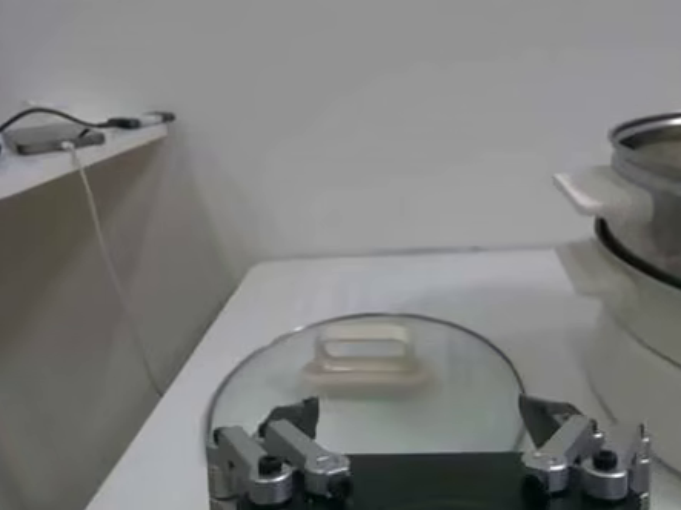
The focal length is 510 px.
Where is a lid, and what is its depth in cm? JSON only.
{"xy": [415, 387], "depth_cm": 46.8}
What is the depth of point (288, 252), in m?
0.782
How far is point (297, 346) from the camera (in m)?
0.544
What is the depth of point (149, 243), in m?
0.789
